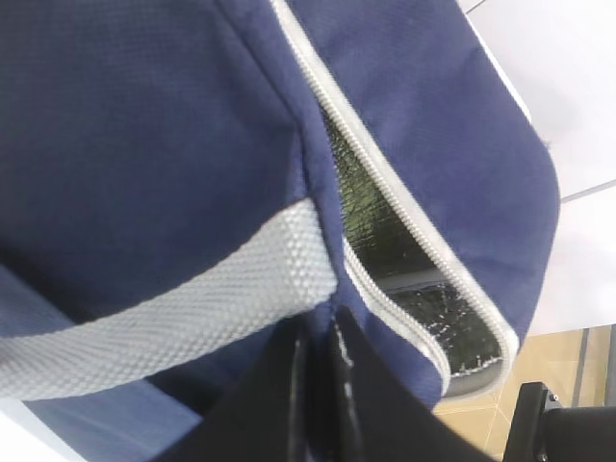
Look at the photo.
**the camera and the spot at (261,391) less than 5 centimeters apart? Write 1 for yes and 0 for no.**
0

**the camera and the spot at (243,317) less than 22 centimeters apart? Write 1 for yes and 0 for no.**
1

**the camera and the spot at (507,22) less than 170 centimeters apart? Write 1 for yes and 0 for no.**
1

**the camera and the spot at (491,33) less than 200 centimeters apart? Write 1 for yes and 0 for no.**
1

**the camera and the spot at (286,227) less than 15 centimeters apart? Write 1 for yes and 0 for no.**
1

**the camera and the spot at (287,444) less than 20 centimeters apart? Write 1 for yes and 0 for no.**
1

